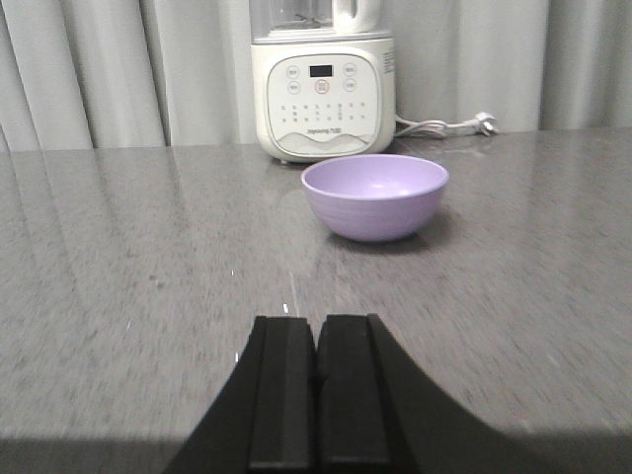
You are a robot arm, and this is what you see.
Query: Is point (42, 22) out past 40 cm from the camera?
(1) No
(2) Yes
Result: (2) Yes
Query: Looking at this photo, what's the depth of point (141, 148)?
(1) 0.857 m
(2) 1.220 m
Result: (1) 0.857 m
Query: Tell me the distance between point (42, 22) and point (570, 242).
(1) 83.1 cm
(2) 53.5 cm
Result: (1) 83.1 cm
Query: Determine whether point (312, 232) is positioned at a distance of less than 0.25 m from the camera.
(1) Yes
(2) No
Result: (2) No
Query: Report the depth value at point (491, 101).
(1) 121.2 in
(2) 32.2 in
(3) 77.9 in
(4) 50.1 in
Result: (2) 32.2 in
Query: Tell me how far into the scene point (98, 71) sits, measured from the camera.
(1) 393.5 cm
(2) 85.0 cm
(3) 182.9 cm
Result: (2) 85.0 cm
